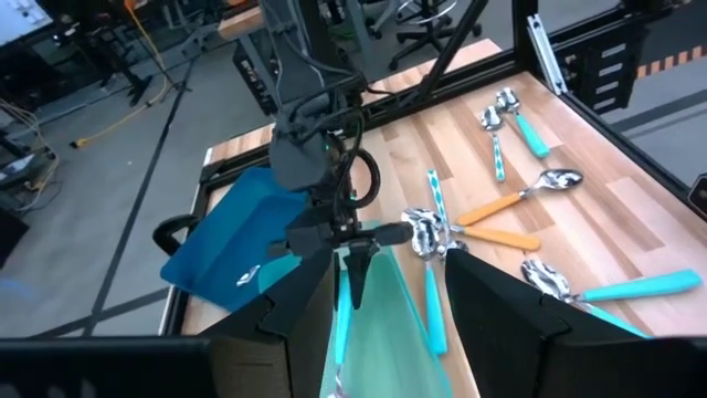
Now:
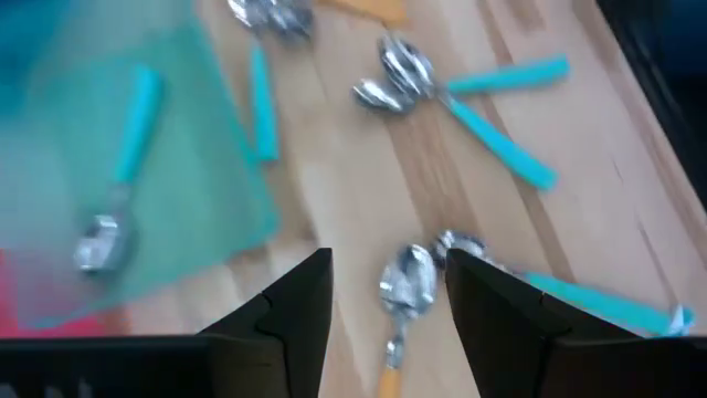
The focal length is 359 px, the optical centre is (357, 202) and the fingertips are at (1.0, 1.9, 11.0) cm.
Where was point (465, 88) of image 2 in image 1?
[600, 296]
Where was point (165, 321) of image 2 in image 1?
out of view
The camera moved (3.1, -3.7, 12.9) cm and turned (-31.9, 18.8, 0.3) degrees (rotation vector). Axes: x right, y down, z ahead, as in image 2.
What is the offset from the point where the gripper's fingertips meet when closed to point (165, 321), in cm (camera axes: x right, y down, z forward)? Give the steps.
Same point in image 1: out of view, so can't triangulate
Depth: about 29.9 cm
Right of the camera: about -16.2 cm
Down from the camera: about 10.0 cm
From the fingertips = (right, down, depth) - fingertips = (-16.2, 10.0, 29.9) - (1.0, 1.9, 11.0) = (-17.2, 8.1, 18.9) cm
Between the fingers? no
